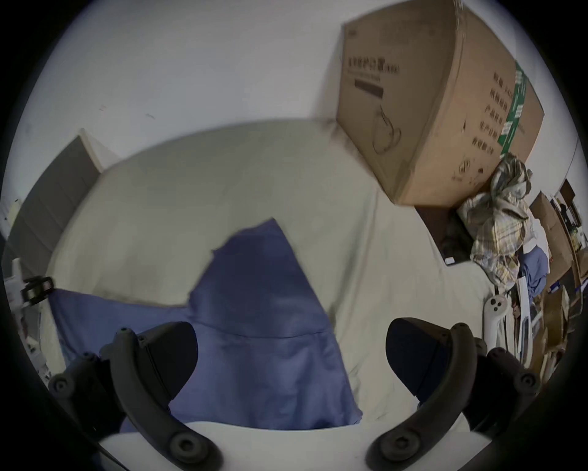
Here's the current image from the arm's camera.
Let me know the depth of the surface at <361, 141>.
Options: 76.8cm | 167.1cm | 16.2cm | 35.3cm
35.3cm
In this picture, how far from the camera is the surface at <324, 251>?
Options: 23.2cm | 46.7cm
23.2cm
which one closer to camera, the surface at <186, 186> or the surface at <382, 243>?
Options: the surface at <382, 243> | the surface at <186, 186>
the surface at <382, 243>
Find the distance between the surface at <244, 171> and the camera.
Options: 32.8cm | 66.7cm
32.8cm
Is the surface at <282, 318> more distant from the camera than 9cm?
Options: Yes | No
Yes
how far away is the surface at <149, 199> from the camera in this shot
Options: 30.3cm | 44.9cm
30.3cm
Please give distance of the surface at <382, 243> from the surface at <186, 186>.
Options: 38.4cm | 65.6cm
38.4cm
